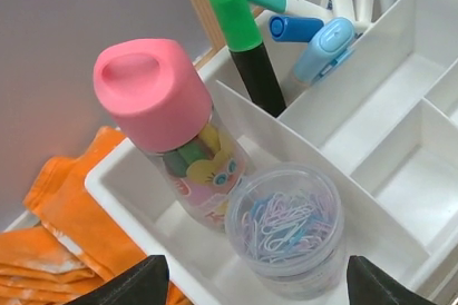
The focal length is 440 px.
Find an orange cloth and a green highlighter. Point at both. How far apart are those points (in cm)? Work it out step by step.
Orange cloth: pixel (30, 269), depth ≈ 46.9 cm
Green highlighter: pixel (243, 36), depth ≈ 23.9 cm
Offset in the image plane ≈ 29.5 cm
Depth offset = 46.9 − 23.9 = 23.0 cm
Distance = √(offset in the image plane² + depth offset²) = √(29.5² + 23.0²) = 37.4 cm
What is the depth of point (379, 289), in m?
0.111
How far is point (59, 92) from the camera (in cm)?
55.2
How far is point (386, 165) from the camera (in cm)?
25.7
